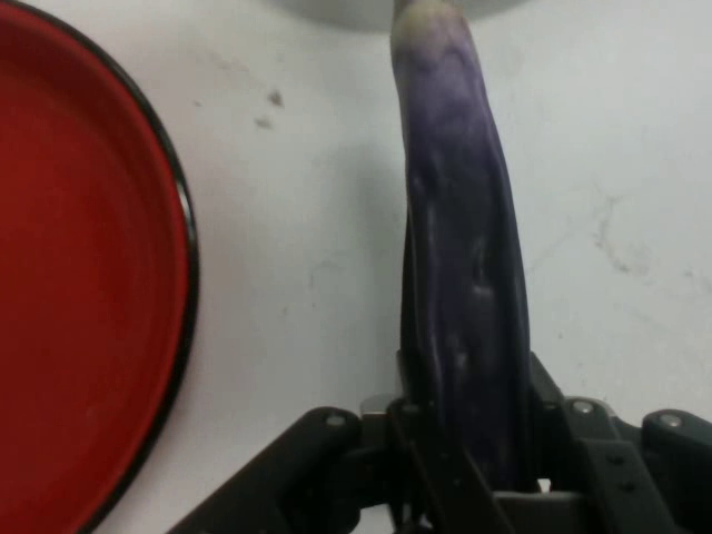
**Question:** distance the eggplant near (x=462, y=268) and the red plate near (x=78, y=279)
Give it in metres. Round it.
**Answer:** 0.17

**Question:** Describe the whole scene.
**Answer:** A black robotic gripper at the bottom of the view is at a long, dark purple eggplant. Beneath is a white surface with some smudges and marks. A round red dish with a black rim is partly visible on the left.

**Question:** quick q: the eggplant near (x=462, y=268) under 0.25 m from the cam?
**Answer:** Yes

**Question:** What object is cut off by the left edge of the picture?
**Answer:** A red plate with a black rim

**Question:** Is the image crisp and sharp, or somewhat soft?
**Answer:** Somewhat soft

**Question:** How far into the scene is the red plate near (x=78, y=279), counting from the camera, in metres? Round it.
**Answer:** 0.27

